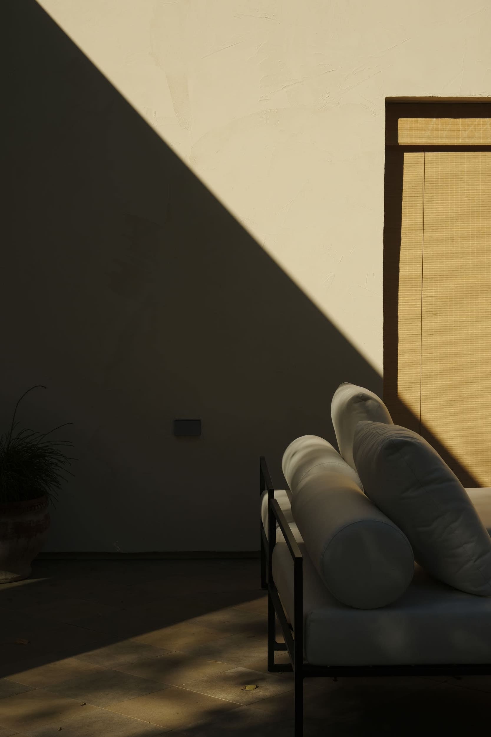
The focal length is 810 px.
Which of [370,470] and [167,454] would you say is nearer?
[370,470]

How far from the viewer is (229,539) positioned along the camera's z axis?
488 centimetres

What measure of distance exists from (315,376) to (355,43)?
6.44ft

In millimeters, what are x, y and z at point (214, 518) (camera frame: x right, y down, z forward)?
(-187, 900, 4871)

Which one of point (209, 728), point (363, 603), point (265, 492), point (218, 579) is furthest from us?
point (218, 579)

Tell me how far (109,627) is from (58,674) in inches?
21.5

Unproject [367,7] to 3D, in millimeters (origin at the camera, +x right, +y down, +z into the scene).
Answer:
(707, -2096, 4734)

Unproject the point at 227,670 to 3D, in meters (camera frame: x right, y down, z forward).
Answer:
(-0.07, 1.13, 3.05)

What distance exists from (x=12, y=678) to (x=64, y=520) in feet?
6.22

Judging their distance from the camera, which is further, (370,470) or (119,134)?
(119,134)

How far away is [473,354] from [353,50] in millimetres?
1930

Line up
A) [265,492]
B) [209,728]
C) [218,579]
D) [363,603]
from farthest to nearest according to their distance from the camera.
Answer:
[218,579], [265,492], [209,728], [363,603]

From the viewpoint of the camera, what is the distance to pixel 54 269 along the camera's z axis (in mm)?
4820

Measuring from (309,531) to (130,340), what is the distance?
9.13 feet

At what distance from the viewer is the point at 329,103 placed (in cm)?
477

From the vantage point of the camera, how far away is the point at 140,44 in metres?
4.73

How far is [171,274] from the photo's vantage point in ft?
15.8

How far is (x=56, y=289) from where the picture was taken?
482cm

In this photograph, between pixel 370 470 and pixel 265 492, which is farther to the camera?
pixel 265 492

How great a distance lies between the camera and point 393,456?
217 centimetres

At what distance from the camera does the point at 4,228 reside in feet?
15.8

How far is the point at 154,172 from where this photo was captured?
4.80 metres

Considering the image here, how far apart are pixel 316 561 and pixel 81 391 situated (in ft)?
9.75
